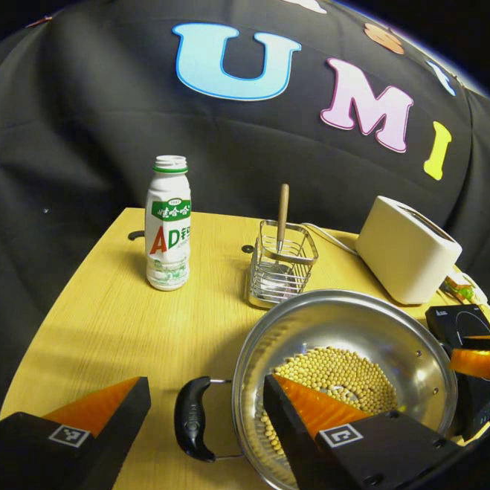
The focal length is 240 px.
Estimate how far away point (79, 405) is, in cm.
9.5
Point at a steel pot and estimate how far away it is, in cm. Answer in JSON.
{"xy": [326, 320], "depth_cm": 26.4}
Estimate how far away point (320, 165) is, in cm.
56.4
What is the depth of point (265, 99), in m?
0.430
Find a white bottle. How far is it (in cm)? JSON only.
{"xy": [167, 223], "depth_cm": 26.4}
